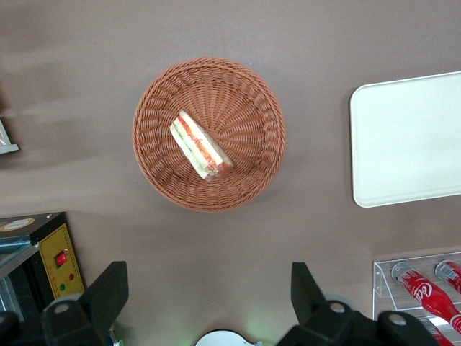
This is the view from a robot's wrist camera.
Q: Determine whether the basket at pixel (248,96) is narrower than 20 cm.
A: no
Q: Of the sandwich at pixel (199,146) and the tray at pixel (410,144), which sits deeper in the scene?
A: the tray
